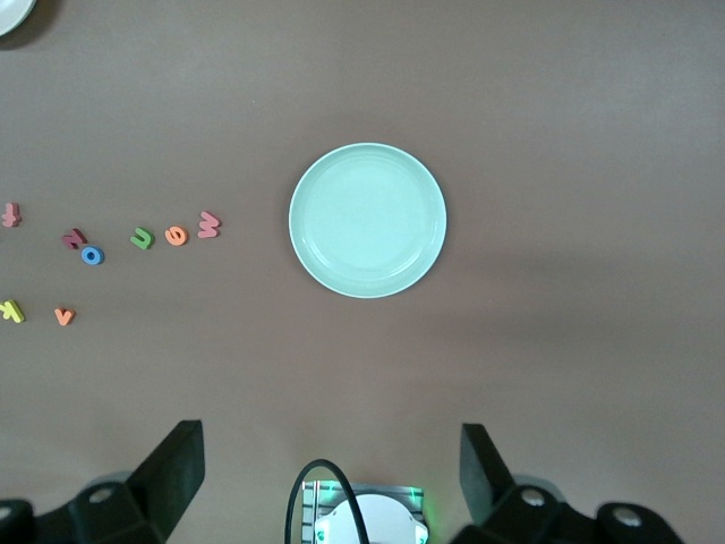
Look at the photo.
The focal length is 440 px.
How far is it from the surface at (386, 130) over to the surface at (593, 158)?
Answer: ~26.2 centimetres
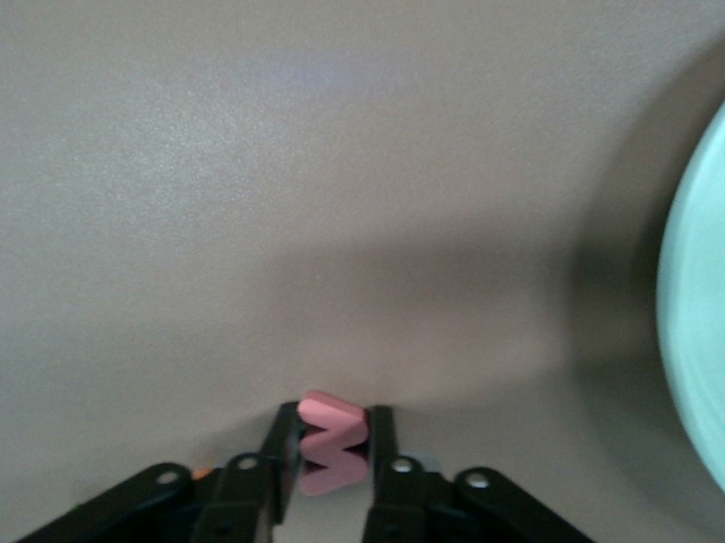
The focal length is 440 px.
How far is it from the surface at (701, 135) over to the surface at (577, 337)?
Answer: ~7.6 centimetres
